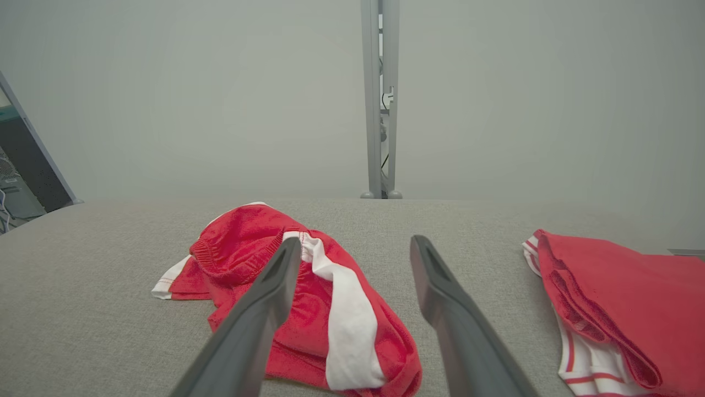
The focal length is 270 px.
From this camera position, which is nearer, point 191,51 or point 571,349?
point 571,349

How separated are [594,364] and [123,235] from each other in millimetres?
541

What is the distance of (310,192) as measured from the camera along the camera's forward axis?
2.505 feet

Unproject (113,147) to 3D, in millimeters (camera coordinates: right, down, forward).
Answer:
(-677, -207, 756)

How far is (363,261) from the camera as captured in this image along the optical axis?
29.8 cm

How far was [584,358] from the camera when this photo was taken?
187 millimetres

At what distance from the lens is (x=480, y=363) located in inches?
2.26

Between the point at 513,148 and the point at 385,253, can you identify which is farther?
the point at 513,148

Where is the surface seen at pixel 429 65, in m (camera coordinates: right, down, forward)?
(0.167, -0.330, 0.577)

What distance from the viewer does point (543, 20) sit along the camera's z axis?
50.5 centimetres

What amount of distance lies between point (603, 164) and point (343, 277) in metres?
0.78

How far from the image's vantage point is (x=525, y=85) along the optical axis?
1.867 feet

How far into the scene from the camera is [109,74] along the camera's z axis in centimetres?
64.7

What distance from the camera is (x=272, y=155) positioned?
722 millimetres

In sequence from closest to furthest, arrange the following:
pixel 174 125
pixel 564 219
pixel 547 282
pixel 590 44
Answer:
pixel 547 282
pixel 564 219
pixel 590 44
pixel 174 125

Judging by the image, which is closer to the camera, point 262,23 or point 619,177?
point 262,23

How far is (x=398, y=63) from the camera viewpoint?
1.915ft

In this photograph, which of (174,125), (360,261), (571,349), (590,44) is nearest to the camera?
(571,349)

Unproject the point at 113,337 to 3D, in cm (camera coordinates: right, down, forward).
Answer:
(-21.0, 10.3, 23.4)

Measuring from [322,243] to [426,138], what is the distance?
539 millimetres

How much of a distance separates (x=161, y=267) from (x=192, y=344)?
13.2 centimetres

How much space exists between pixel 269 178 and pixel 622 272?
0.73m

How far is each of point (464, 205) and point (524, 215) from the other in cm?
8.2
